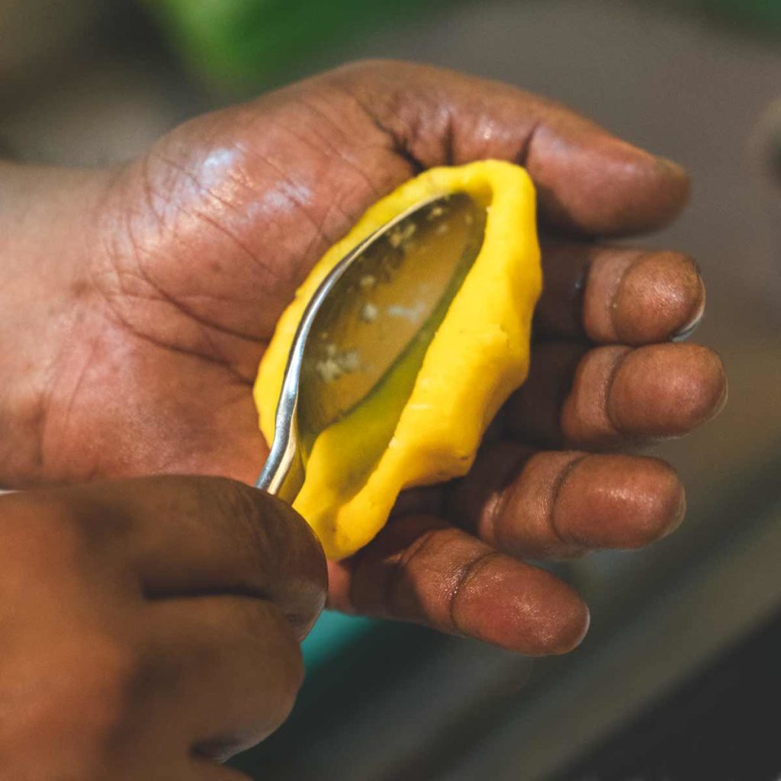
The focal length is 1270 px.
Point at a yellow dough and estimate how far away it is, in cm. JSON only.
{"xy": [445, 372], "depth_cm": 23.4}
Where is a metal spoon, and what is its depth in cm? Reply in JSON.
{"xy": [371, 326], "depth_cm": 24.4}
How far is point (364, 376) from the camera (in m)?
0.241
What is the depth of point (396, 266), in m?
0.247
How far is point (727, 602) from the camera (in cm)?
29.9
